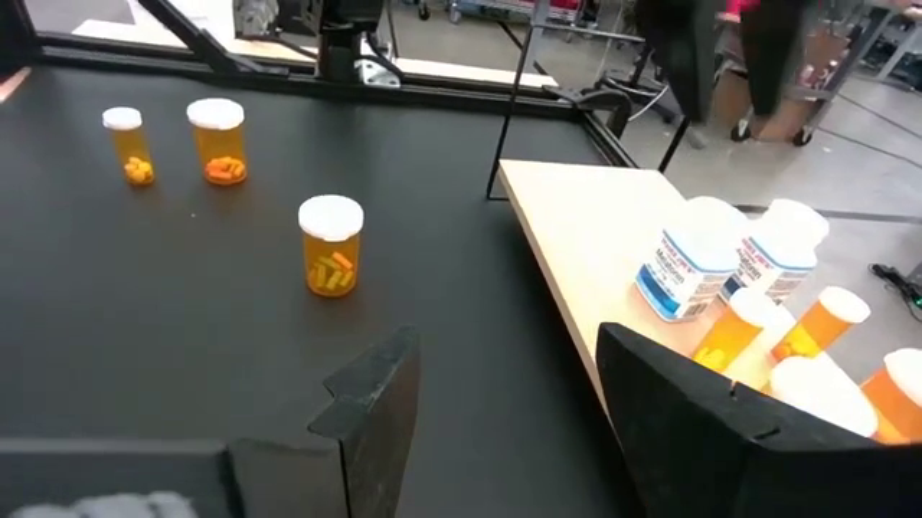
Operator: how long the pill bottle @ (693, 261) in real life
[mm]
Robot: Estimated 88mm.
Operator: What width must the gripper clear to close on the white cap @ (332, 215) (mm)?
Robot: It measures about 44mm.
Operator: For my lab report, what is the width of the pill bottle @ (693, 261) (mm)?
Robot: That'd be about 52mm.
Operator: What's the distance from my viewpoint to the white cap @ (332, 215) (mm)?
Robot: About 333mm from the camera.
